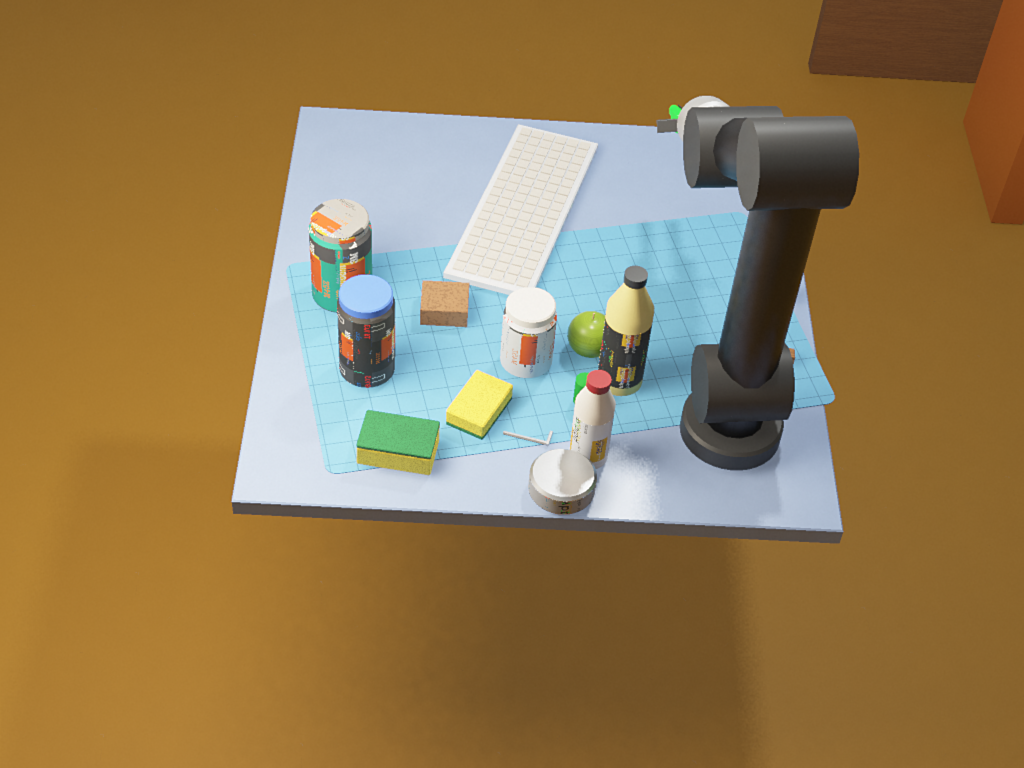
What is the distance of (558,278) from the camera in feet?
7.486

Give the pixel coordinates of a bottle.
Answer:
(627,333)

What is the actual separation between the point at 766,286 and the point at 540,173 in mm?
650

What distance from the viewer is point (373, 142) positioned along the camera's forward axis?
8.091 ft

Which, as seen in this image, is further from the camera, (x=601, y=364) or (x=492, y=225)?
(x=492, y=225)

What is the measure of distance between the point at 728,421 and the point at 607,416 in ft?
0.519

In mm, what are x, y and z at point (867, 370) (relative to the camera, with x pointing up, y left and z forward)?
(27, -720, 3234)

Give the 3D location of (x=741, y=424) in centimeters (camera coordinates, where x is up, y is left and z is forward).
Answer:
(-5.1, -29.2, 202.9)

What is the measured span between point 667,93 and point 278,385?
1.963 m

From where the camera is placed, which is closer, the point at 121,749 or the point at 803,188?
the point at 803,188

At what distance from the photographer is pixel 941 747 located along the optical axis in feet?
8.708

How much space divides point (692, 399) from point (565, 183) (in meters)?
0.487

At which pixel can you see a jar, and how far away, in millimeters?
(366,331), 2033 millimeters

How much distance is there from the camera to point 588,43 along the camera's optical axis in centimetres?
393.7

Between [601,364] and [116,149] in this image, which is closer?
[601,364]

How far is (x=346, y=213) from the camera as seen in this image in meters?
2.134

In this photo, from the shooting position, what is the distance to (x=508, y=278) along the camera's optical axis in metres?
2.251

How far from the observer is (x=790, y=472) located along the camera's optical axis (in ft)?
6.771

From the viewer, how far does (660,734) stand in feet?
8.664
